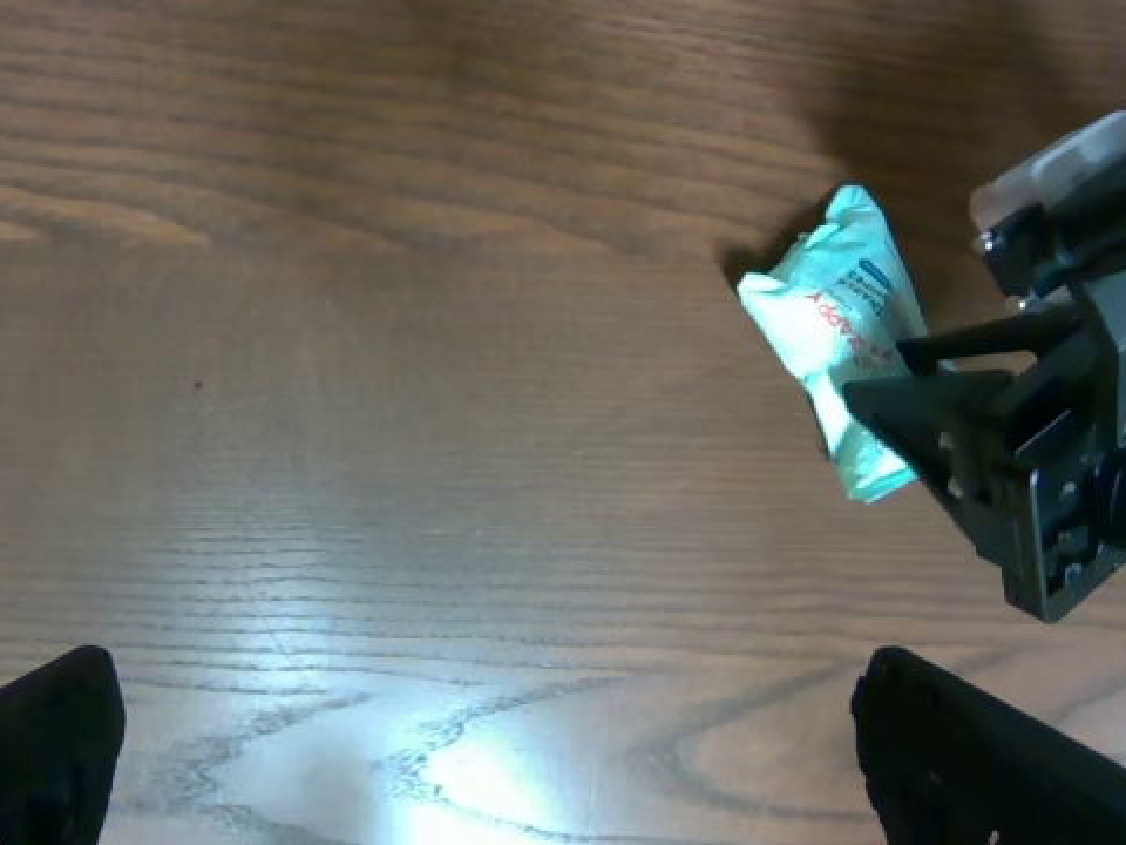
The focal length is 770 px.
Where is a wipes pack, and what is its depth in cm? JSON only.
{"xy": [840, 329], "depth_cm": 30.9}
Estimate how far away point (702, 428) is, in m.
0.331
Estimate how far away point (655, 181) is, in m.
0.322
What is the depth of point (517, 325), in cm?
31.7
